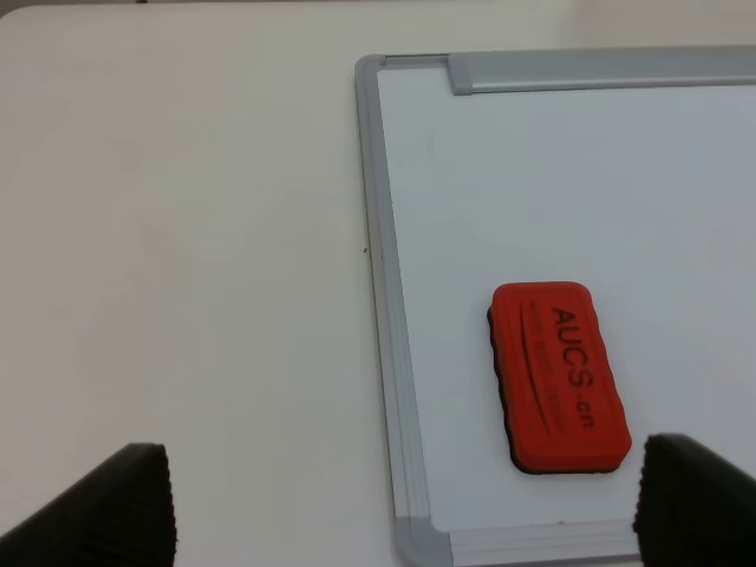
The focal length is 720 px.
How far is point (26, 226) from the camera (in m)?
0.45
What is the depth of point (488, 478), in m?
0.36
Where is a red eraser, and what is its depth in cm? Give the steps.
Location: (565, 424)
Endpoints: (500, 389), (610, 367)
Apparent size = sqrt((610 - 500)^2 + (389 - 367)^2) = 112 px
Physical size ≈ 5.7 cm
Distance = focal length * physical size / apparent size = 720 * 5.7 / 112 = 36.6 cm
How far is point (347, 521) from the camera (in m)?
0.34
